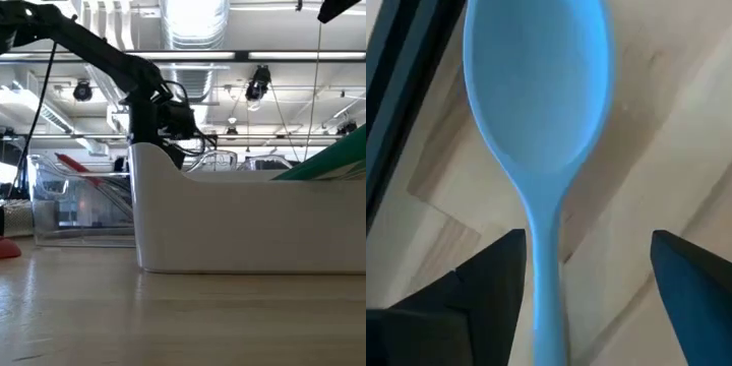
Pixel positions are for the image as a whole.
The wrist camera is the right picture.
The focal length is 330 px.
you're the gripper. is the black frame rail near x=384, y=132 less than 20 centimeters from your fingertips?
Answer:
Yes.
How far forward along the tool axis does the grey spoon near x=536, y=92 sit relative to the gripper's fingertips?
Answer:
The grey spoon near x=536, y=92 is 36 millimeters ahead.
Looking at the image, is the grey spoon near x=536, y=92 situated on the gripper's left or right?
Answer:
Left, as far as I can tell.
